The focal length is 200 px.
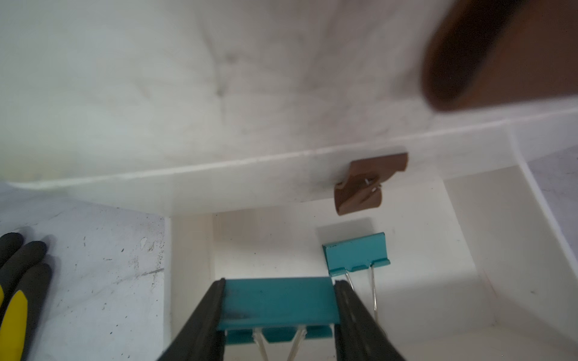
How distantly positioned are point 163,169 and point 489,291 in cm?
26.4

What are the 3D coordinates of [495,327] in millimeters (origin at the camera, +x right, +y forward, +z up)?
(178, 171, -118)

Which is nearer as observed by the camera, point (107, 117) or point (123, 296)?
point (107, 117)

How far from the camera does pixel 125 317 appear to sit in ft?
0.625

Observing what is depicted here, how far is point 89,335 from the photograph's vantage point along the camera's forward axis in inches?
7.41

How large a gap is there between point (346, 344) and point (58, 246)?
296 millimetres

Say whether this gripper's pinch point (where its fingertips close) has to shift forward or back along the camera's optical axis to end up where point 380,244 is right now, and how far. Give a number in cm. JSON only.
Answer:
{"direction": "forward", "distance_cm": 9.0}

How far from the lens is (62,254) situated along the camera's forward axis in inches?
8.32

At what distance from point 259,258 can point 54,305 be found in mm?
205

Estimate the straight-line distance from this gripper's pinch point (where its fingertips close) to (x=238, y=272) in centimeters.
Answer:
11.6

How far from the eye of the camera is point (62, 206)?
226 millimetres

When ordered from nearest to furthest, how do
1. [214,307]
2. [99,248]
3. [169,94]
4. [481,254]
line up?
[169,94]
[214,307]
[481,254]
[99,248]

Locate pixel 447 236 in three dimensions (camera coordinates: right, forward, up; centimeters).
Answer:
(15.4, 19.2, -5.3)

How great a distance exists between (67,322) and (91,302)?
0.99 inches

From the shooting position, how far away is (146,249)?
0.681ft

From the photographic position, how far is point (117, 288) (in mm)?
199

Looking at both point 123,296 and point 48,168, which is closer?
point 48,168

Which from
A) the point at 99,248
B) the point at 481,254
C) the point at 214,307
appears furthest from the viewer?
the point at 99,248

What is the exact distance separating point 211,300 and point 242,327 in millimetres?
16

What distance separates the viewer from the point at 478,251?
0.609 feet

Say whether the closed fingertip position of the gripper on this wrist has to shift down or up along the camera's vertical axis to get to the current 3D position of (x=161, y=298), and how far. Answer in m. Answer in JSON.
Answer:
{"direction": "down", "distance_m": 0.058}

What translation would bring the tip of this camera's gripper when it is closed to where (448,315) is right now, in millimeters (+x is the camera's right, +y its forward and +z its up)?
(142, 80, -61)

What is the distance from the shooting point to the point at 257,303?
0.089 metres

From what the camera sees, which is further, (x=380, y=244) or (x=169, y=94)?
(x=380, y=244)

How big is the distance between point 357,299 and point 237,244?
0.145 m

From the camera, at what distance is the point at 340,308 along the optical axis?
87mm

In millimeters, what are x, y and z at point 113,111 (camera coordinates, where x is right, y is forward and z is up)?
(-35, 41, 13)
